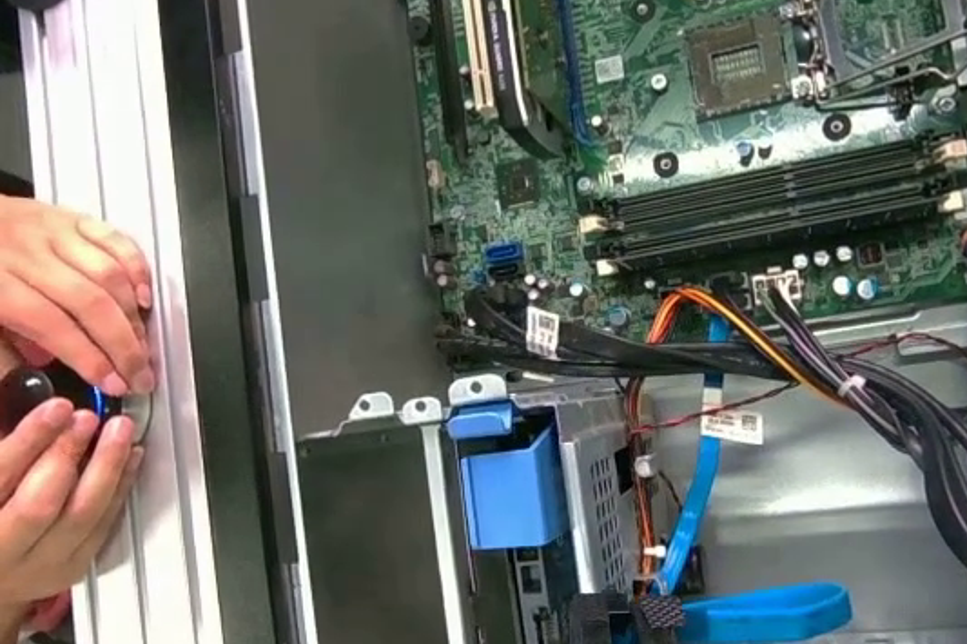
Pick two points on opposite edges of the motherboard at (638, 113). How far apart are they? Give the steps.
True size ≈ 24.7 cm
Edges: (423, 130), (960, 89)
Size in the image = √((960 − 423)² + (130 − 89)²) = 539 px
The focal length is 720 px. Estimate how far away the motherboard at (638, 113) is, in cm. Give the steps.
Distance = focal length × true size / size in the image = 720 × 24.7 / 539 = 33.0 cm
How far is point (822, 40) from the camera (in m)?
0.31
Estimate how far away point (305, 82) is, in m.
0.26
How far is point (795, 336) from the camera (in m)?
0.26
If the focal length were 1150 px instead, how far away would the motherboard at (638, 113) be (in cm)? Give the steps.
Distance = focal length × true size / size in the image = 1150 × 24.7 / 539 = 52.7 cm
